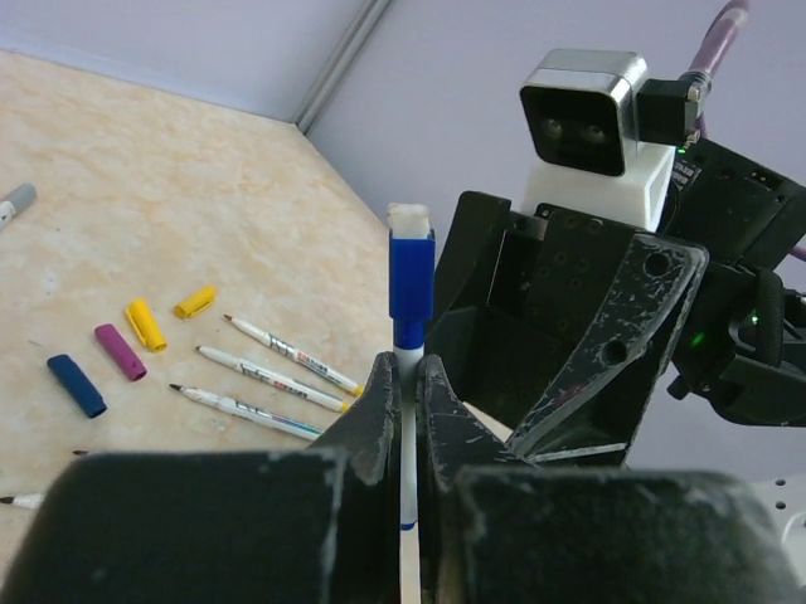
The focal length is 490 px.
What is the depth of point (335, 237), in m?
0.639
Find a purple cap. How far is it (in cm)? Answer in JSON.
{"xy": [110, 339], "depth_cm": 31.5}
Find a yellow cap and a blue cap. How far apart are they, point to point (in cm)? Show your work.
Yellow cap: at (139, 313), depth ≈ 34.4 cm
Blue cap: at (63, 365), depth ≈ 28.3 cm
Gap across the image ≈ 3.1 cm
Depth gap = 34.4 - 28.3 = 6.1 cm
Total distance = sqrt(gap across the image^2 + depth gap^2) = sqrt(3.1^2 + 6.1^2) = 6.8 cm
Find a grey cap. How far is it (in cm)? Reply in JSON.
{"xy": [23, 195], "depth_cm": 34.9}
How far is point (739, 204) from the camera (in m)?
0.219
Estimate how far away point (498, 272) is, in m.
0.223
